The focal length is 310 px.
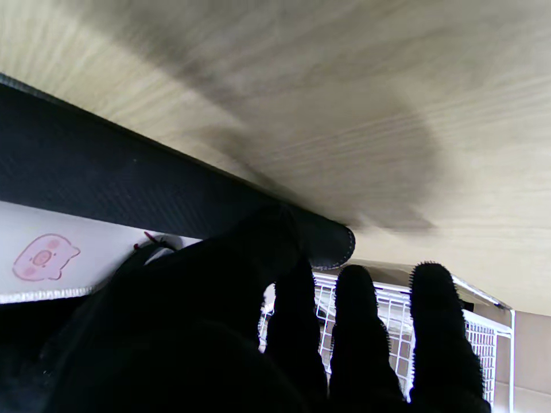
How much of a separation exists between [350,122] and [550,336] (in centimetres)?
43.8

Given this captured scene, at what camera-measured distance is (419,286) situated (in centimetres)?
12.4

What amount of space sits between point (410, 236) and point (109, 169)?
146mm

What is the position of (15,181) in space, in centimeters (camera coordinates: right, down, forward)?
(-7.3, -0.7, 8.5)

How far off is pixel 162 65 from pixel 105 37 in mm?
14

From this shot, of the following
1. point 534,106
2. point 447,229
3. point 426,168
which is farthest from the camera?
point 447,229

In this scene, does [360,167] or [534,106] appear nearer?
[534,106]

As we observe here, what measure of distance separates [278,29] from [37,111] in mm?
72

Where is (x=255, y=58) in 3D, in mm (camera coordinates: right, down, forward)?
(-4, -32, 68)

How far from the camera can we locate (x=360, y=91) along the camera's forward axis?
0.07 m

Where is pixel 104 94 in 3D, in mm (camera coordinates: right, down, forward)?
(-54, -35, 97)

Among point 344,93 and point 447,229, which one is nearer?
point 344,93

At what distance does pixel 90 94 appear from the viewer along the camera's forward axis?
9.8 centimetres

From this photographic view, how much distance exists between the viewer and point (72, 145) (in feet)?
0.29

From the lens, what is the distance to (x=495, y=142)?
76 millimetres

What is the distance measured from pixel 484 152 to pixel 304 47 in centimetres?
5.4

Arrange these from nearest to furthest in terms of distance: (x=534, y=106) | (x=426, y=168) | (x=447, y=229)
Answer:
(x=534, y=106) → (x=426, y=168) → (x=447, y=229)

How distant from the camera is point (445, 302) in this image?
0.12m

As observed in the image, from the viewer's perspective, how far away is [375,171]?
0.10 m

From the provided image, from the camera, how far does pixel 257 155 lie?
11.4 cm

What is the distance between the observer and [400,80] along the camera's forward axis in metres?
0.06

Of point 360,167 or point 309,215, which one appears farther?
point 309,215

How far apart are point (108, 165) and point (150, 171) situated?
0.042 feet
